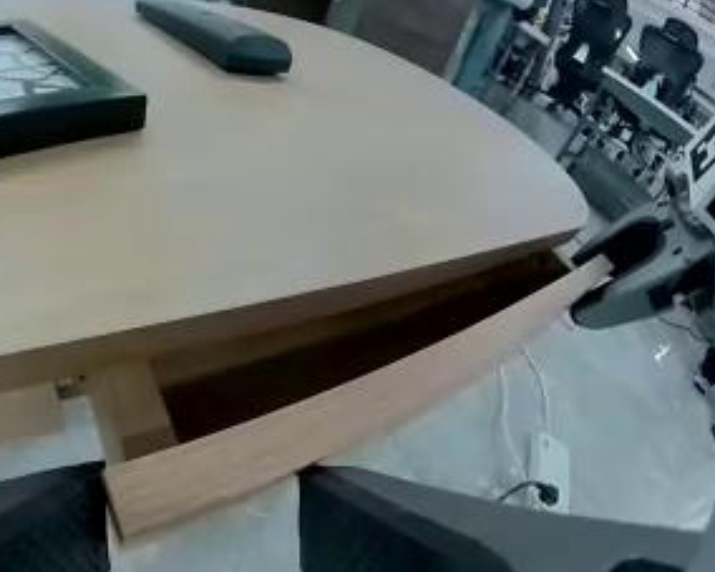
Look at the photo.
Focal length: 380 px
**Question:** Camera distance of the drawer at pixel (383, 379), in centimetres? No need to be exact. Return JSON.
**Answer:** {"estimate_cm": 12}

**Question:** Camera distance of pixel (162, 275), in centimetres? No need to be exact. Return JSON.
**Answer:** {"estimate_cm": 8}

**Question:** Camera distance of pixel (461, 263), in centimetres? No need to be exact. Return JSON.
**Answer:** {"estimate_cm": 16}

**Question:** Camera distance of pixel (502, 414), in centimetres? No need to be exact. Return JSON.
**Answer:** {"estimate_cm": 81}

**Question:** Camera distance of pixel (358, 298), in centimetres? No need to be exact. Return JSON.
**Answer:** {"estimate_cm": 12}

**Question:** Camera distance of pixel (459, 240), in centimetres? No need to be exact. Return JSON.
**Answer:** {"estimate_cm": 16}

